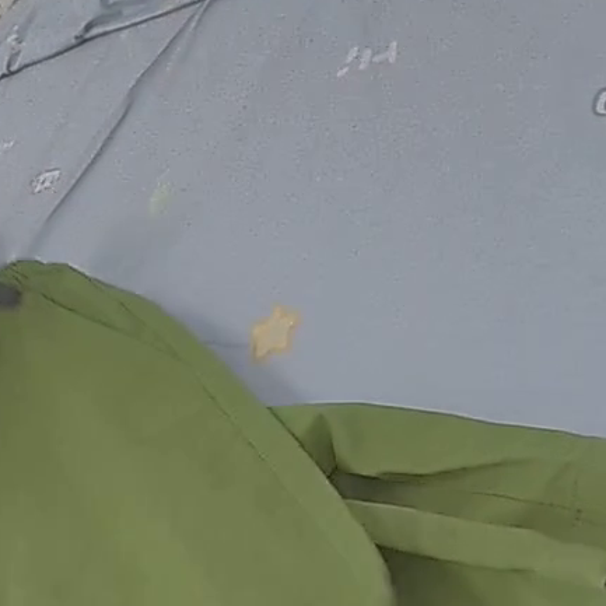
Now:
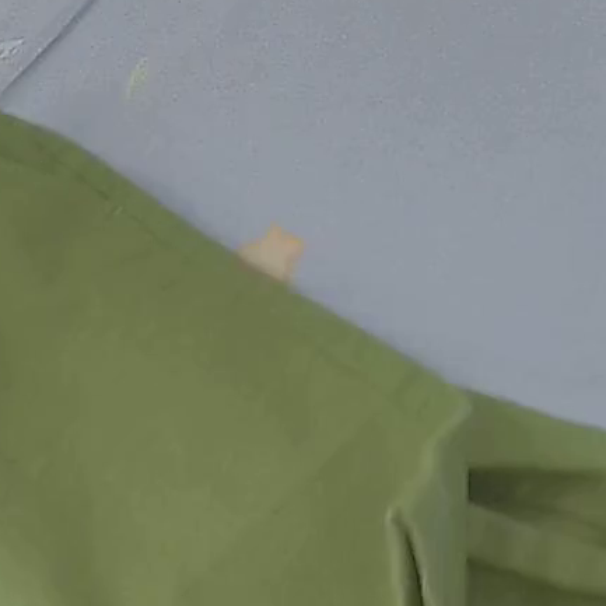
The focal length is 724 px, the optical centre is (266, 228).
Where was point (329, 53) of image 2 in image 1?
[312, 153]
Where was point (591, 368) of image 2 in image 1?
[524, 383]
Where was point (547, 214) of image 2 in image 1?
[487, 264]
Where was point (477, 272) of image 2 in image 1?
[434, 319]
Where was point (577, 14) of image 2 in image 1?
[508, 89]
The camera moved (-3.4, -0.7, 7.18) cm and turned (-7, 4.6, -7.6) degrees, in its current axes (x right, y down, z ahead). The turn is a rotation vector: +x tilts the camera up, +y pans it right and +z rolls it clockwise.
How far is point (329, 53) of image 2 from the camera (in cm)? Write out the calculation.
Same point in image 1: (312, 153)
Lens distortion: small
With the camera's turn undone = (312, 153) rotated by (7, -4.6, 7.6) degrees = (270, 66)
Parallax in x = 270 - 329 = -59 px
Pixels from centre = 270 - 266 = 4 px
Depth = (focal length * move right - pixels from centre * move ahead) / parallax = (724 * (-3.4) - 4 * 7.18) / (-59) = (-2461.6 - 28.72) / (-59) = -2490.32 / (-59) = 42.2 cm
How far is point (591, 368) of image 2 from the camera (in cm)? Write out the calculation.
Same point in image 1: (524, 383)
Lens distortion: too large to triangulate
Depth by eye: about 23.4 cm
